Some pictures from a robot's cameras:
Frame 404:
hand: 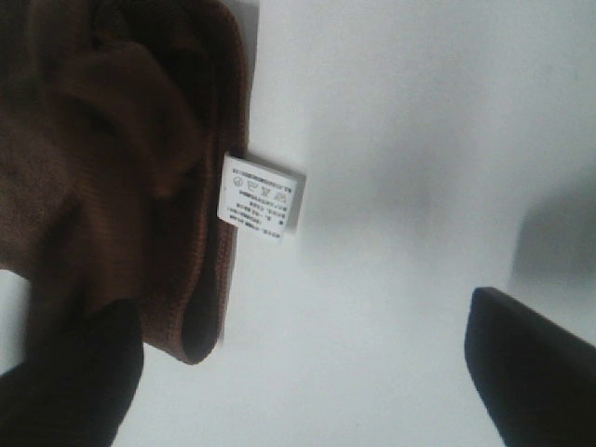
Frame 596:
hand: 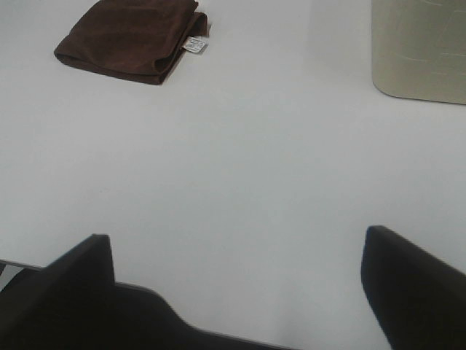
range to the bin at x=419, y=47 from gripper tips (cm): 32
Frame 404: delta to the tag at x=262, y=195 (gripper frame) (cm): left 1; up 2; forward 6
